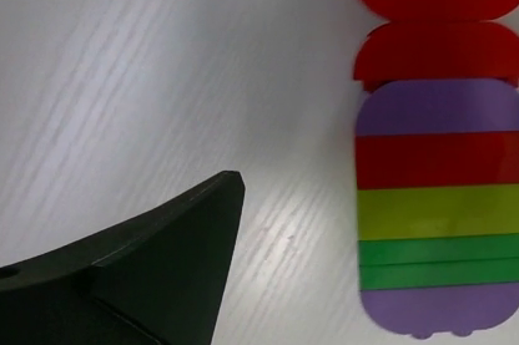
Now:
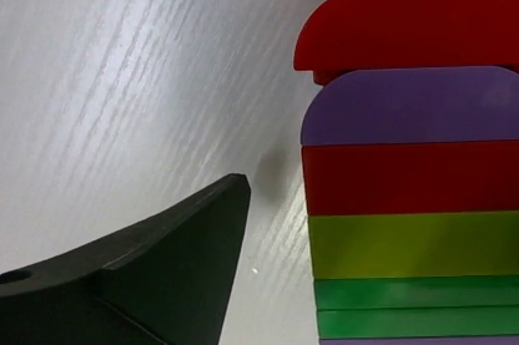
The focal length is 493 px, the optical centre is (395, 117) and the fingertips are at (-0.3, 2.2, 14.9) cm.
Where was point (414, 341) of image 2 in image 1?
[432, 290]
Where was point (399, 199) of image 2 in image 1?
[424, 176]
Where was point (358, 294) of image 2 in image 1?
[390, 252]
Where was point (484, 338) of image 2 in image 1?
[484, 285]
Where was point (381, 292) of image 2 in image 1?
[407, 249]
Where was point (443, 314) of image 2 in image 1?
[454, 266]
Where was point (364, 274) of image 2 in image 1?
[396, 236]
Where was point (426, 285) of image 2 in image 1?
[441, 244]
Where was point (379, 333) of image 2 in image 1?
[405, 283]
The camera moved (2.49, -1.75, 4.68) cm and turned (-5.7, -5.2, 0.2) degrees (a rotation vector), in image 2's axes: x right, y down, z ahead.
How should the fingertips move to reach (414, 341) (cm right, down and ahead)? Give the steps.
Match in image 1: (432, 290)
Lens distortion: small
Without the rotation = (432, 290) rotated by (5.7, 5.2, -0.2) degrees = (476, 238)
Shift in y = 238 − 341 = -103 px
Pixels from centre = 238 − 117 = 121 px
Depth = (focal length × move down − pixels from centre × move ahead) ÷ shift = (493 × (-1.75) − 121 × 4.68) ÷ (-103) = (-862.75 − 566.28) ÷ (-103) = -1429.03 ÷ (-103) = 13.9 cm
Right of the camera = (x − centre x) × depth ÷ focal length = (414 − 395) × 13.9 ÷ 493 = 0.5 cm
Down from the camera = (y − centre y) × depth ÷ focal length = (341 − 117) × 13.9 ÷ 493 = 6.3 cm
From the fingertips = (right, down, depth) − fingertips = (0.5, 6.3, 13.9) − (-0.3, 2.2, 14.9) = (0.8, 4.1, -1.0) cm
Would closing now pinch that exact spot? no
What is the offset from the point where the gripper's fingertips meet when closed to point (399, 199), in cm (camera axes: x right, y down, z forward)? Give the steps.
Match in image 1: (424, 176)
Lens distortion: small
Without the rotation = (424, 176) rotated by (5.7, 5.2, -0.2) degrees = (469, 127)
Shift in y = 127 − 199 = -72 px
Pixels from centre = 127 − 117 = 10 px
Depth = (focal length × move down − pixels from centre × move ahead) ÷ shift = (493 × (-1.75) − 10 × 4.68) ÷ (-72) = (-862.75 − 46.8) ÷ (-72) = -909.55 ÷ (-72) = 12.6 cm
Right of the camera = (x − centre x) × depth ÷ focal length = (399 − 395) × 12.6 ÷ 493 = 0.1 cm
Down from the camera = (y − centre y) × depth ÷ focal length = (199 − 117) × 12.6 ÷ 493 = 2.1 cm
From the fingertips = (right, down, depth) − fingertips = (0.1, 2.1, 12.6) − (-0.3, 2.2, 14.9) = (0.4, -0.1, -2.3) cm
Would closing now pinch that exact spot? maybe
